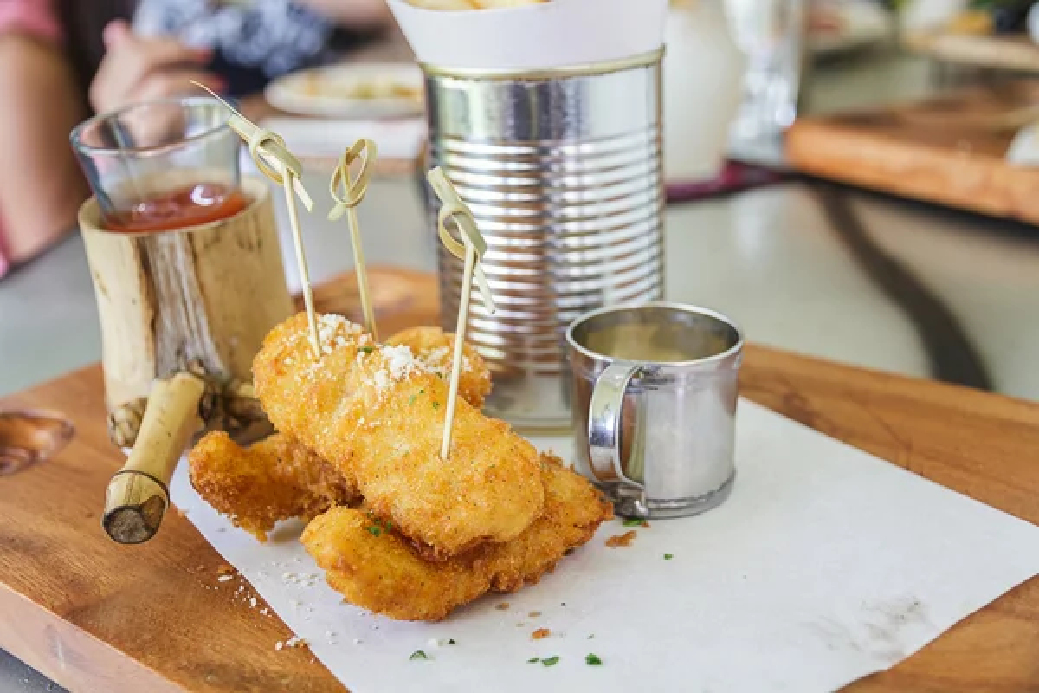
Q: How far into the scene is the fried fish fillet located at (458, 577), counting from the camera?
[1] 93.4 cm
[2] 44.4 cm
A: 2
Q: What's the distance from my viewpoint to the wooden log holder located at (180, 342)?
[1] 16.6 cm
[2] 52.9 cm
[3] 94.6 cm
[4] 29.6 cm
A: 2
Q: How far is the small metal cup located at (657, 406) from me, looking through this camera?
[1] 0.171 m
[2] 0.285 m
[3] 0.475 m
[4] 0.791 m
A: 3
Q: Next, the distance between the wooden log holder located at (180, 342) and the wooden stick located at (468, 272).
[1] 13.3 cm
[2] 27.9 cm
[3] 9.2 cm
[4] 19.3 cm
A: 1
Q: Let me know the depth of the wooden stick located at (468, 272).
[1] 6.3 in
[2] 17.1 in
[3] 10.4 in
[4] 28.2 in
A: 2
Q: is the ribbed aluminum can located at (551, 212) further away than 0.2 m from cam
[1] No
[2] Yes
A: 2
